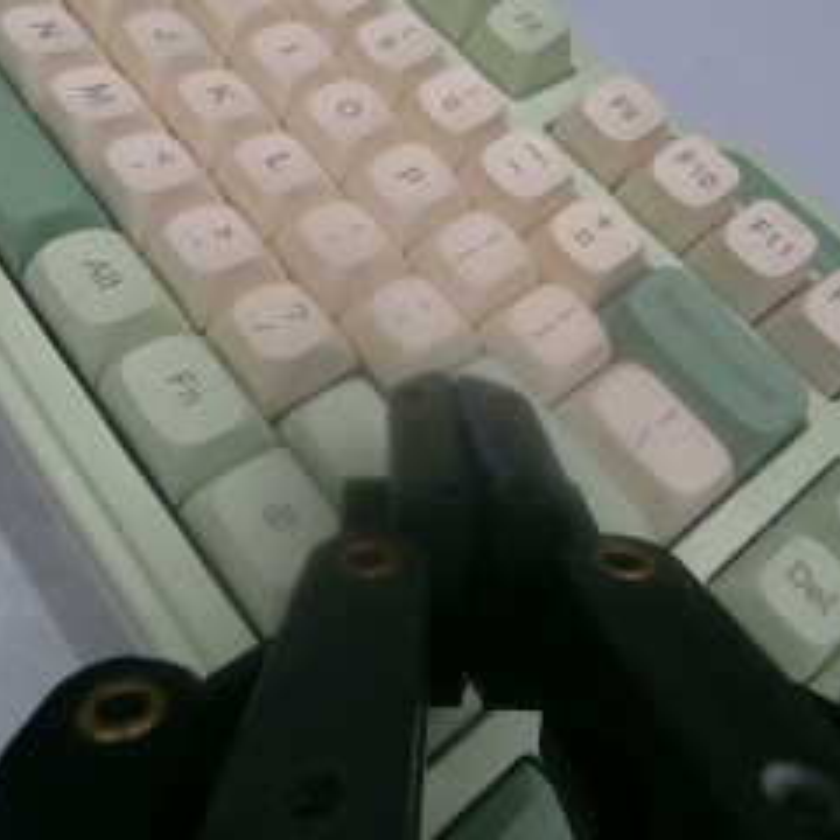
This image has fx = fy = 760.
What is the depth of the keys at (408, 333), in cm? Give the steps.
True size ≈ 1.7 cm
Endpoints: (366, 362), (451, 306)
Size in pixels = sqrt((451 - 366)^2 + (362 - 306)^2) = 102 px
Depth = focal length * true size / size in pixels = 760 * 1.7 / 102 = 12.7 cm
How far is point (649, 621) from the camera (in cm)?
6.4
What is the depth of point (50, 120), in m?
0.132
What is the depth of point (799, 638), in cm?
10.8
